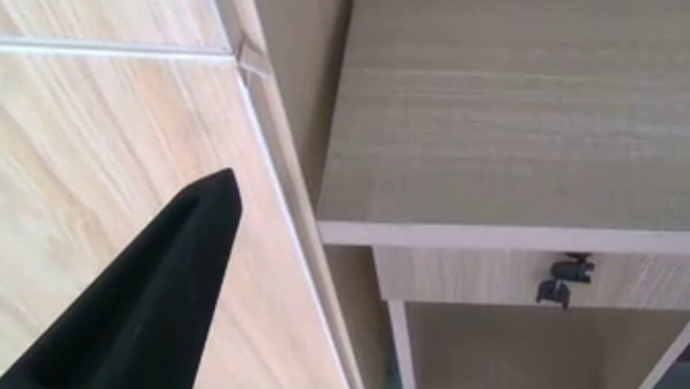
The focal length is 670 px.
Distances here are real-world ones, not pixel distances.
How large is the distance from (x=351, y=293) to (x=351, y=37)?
25.5 cm

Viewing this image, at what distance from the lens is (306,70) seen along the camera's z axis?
1.543ft

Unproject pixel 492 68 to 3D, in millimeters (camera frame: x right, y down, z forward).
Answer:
(108, -91, 494)

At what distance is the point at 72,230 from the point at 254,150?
0.20 meters

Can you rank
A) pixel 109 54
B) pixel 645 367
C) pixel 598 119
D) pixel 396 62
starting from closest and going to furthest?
pixel 109 54 < pixel 598 119 < pixel 396 62 < pixel 645 367

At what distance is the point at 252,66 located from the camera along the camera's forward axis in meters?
0.38

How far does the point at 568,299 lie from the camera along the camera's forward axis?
48.0 centimetres

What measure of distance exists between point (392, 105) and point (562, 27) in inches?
5.97

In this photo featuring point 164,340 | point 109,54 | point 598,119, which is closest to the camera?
point 164,340

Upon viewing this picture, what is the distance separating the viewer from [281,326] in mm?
664

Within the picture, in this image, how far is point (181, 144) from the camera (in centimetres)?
44.1

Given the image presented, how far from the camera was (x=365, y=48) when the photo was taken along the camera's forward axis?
0.52 metres

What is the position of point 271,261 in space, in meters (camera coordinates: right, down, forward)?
(-0.057, 0.054, 0.549)

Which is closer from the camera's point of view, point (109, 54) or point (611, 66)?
point (109, 54)

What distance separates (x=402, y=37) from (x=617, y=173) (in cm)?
19.2

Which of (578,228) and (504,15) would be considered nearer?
(578,228)

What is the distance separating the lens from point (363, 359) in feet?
2.64

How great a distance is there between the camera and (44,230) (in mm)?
562

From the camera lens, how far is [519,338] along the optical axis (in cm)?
98.5

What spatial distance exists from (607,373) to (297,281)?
21.18 inches

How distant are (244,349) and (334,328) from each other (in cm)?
11.8

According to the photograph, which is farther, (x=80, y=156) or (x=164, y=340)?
(x=80, y=156)

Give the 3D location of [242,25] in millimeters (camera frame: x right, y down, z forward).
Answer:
(-53, -88, 371)
